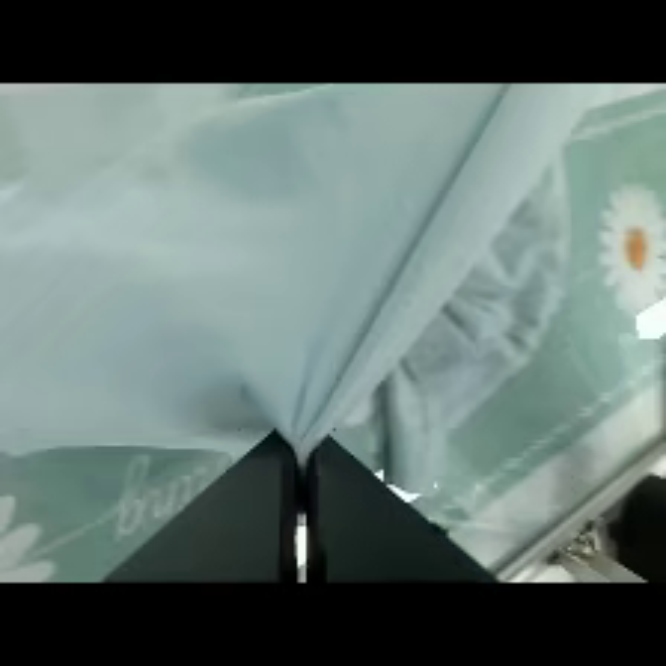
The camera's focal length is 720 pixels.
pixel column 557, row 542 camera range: 578 mm
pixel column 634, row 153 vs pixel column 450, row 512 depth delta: 90 mm
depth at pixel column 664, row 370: 649 mm
